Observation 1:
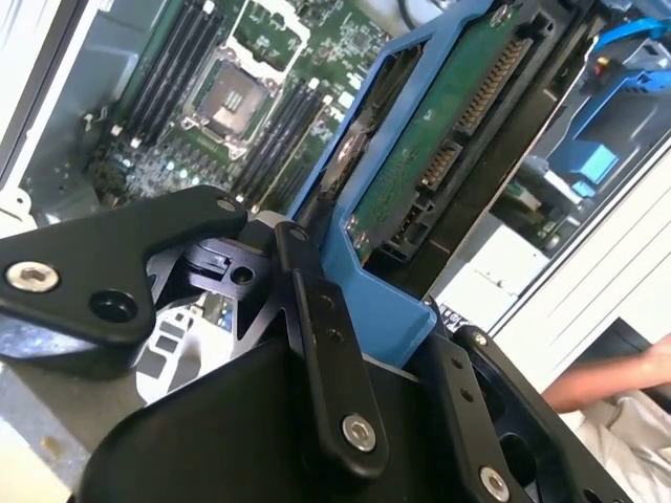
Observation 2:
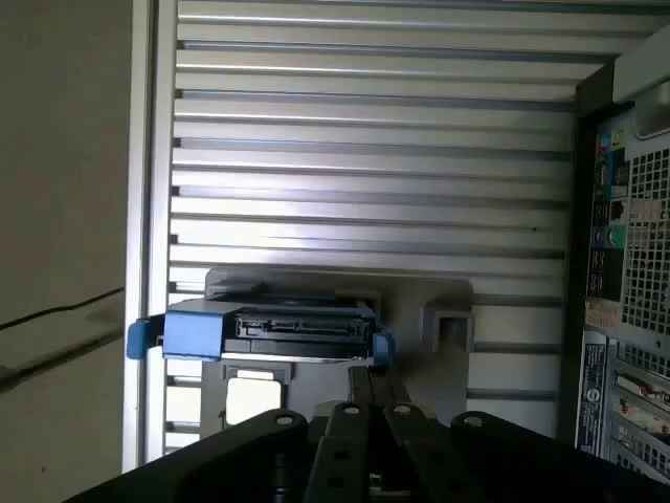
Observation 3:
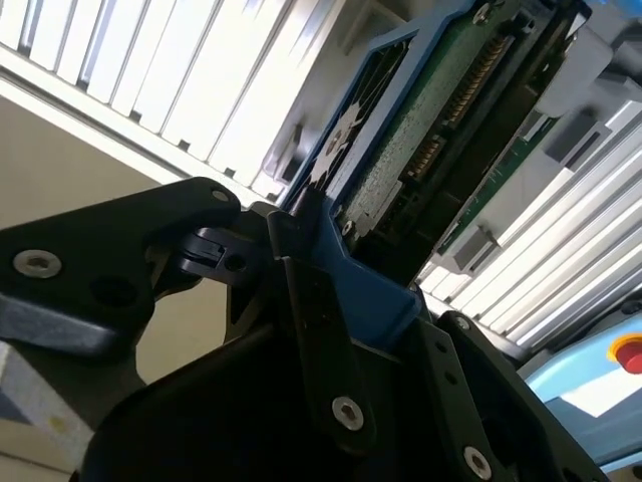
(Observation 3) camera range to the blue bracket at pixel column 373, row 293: 112 millimeters
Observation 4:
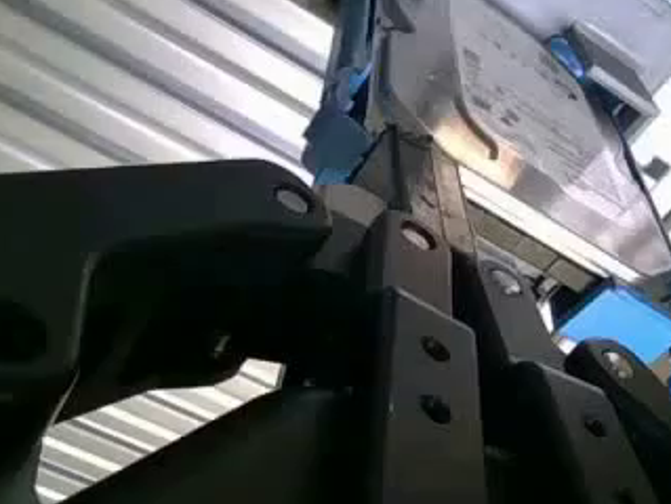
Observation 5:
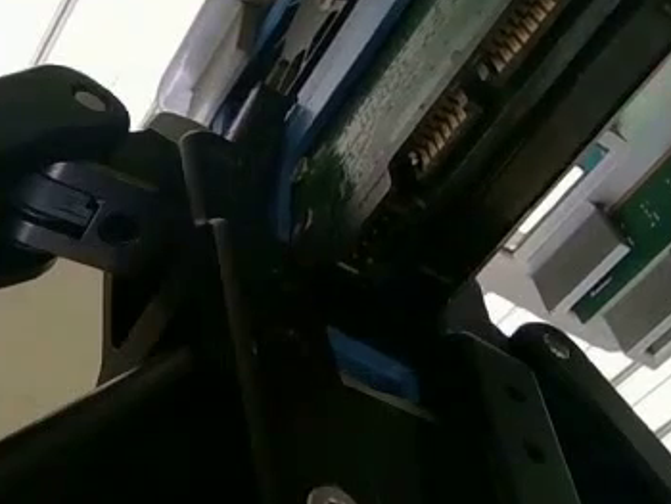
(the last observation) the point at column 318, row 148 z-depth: 134 millimeters
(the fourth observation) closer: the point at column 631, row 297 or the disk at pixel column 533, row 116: The point at column 631, row 297
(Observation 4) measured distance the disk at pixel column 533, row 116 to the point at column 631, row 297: 63 millimeters
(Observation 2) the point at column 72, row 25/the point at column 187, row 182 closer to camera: The point at column 187, row 182
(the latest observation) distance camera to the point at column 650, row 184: 256 millimeters
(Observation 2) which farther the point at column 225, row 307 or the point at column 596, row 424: The point at column 596, row 424
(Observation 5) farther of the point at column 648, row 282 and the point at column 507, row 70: The point at column 648, row 282
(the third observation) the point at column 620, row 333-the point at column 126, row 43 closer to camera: The point at column 126, row 43
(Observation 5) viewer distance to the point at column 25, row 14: 228 millimeters
